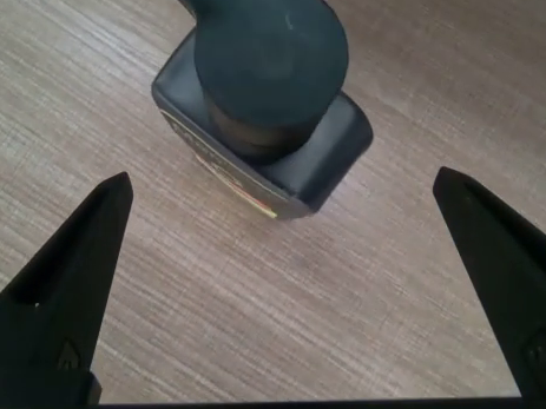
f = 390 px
Q1. quick q: the spot at pixel (x=458, y=145) under 0.4 metres from the cam? Yes or no?
A1. Yes.

Q2. The spot at pixel (x=162, y=171) is how far from the camera?
A2. Approx. 0.214 metres.

Q3. Is the spot at pixel (x=538, y=291) set back farther from the camera than the spot at pixel (x=90, y=104)? Yes or no?
A3. No.

Q4. How far is it from the spot at pixel (x=462, y=46) over to the spot at pixel (x=458, y=145)?
A4. Approx. 0.059 metres.

Q5. Find the distance between the spot at pixel (x=405, y=154) and the camera.
A5. Approx. 0.226 metres.

Q6. How long would a straight line from the spot at pixel (x=162, y=171) to the spot at pixel (x=405, y=154) be?
A6. Approx. 0.139 metres.

Q7. Depth reading at the spot at pixel (x=462, y=46)?
A7. Approx. 0.231 metres.

